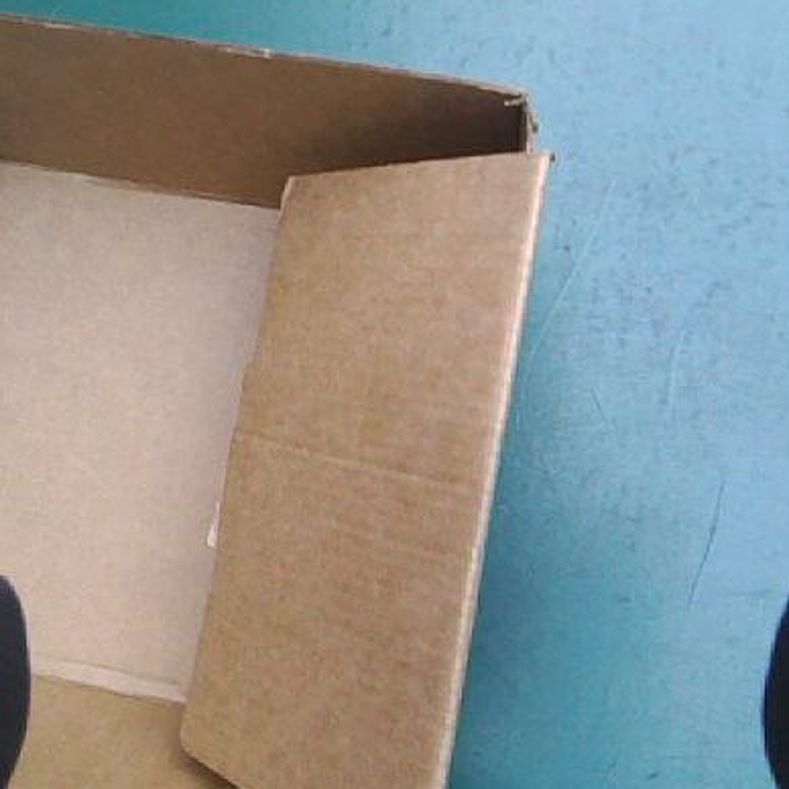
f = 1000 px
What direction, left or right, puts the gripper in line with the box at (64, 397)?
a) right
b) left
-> b) left
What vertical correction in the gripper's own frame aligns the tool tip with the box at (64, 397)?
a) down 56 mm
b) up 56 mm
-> a) down 56 mm
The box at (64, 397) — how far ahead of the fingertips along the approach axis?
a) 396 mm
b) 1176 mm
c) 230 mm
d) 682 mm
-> c) 230 mm
